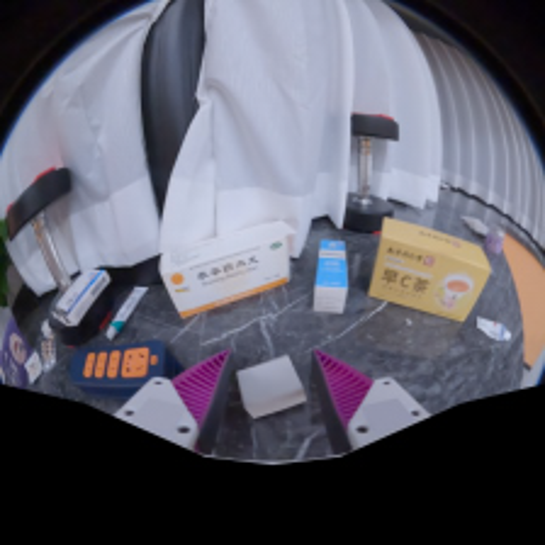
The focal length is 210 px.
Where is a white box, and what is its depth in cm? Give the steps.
Location: (212, 273)
Edges: (165, 288), (288, 247)
Size in pixels = √((288 - 165)² + (288 - 247)²) = 130 px
Real size ≈ 17.1 cm
Depth = focal length × real size / size in pixels = 210 × 17.1 / 130 = 27.6 cm
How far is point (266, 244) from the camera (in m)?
0.272
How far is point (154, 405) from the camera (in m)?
0.073
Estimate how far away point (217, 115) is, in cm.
21.4
